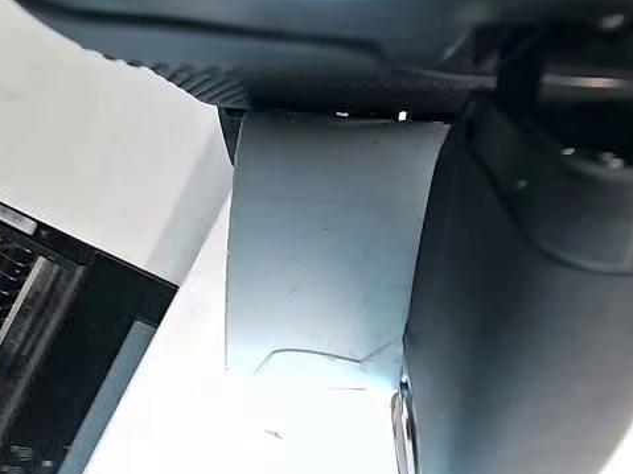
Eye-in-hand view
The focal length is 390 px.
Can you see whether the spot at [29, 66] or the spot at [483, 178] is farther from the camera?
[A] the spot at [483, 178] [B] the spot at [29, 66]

[B] the spot at [29, 66]

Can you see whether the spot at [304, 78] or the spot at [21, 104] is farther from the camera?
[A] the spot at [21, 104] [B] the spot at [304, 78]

[A] the spot at [21, 104]

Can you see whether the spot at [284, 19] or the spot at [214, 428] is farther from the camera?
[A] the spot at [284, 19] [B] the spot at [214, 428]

[B] the spot at [214, 428]

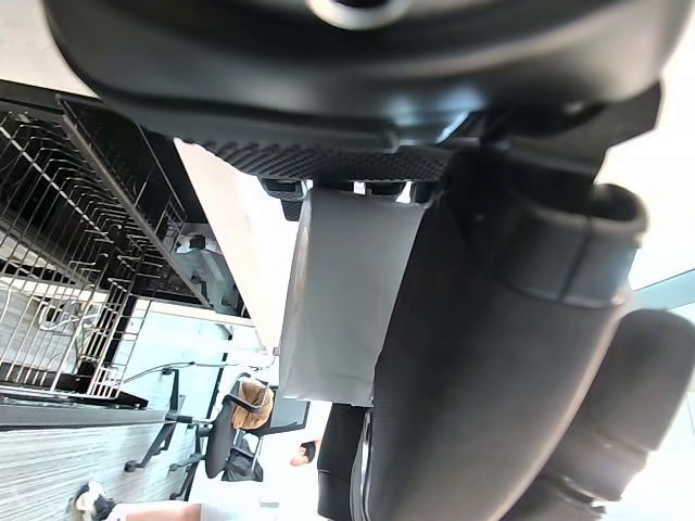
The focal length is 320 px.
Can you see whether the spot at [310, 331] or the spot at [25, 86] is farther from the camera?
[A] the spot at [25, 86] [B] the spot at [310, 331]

[A] the spot at [25, 86]

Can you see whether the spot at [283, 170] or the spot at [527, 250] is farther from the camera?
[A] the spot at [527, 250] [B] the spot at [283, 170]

[B] the spot at [283, 170]

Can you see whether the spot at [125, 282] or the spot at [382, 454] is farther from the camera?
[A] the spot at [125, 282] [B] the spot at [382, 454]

[A] the spot at [125, 282]

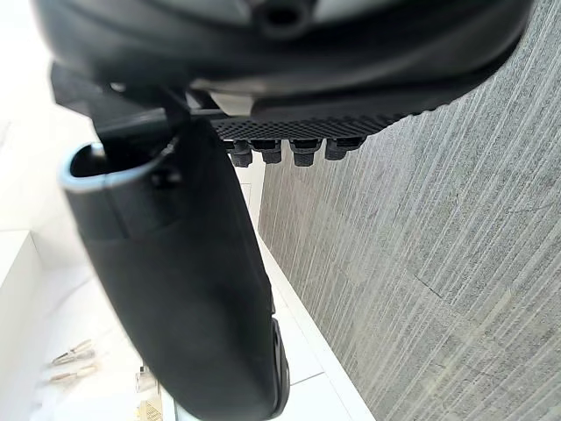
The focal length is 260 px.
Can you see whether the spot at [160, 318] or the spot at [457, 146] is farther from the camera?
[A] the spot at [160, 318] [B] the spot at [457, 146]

[B] the spot at [457, 146]

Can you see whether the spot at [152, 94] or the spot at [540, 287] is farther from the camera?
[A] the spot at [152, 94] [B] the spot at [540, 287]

[B] the spot at [540, 287]

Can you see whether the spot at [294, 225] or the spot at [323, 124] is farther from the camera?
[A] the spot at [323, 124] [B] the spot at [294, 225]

[B] the spot at [294, 225]

